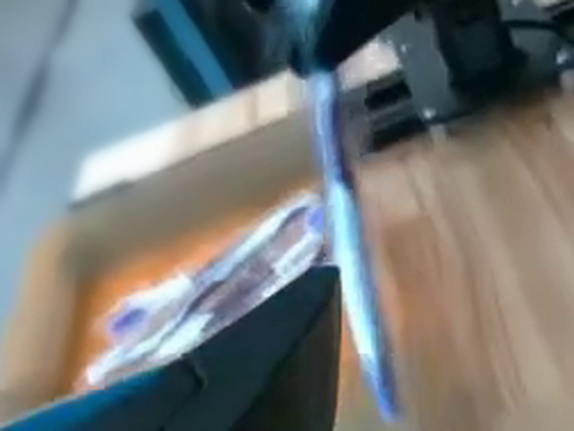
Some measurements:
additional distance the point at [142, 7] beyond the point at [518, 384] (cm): 174.8
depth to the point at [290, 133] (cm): 56.4
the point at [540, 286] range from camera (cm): 42.0
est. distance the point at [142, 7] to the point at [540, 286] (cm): 189.9
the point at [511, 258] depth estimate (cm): 44.5
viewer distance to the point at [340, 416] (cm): 42.6
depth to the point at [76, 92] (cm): 331.9
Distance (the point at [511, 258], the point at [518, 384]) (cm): 9.0
